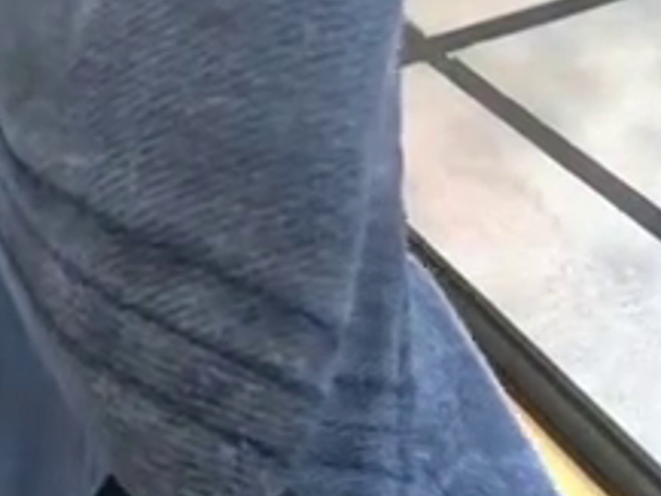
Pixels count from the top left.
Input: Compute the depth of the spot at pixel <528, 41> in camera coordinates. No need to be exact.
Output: 9 feet.
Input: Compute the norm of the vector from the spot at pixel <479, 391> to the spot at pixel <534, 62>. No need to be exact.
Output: 9 feet.
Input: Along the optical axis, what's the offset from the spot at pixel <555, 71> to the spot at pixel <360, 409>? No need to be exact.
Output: -8 feet.
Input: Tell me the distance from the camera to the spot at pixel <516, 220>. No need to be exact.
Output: 7 feet.
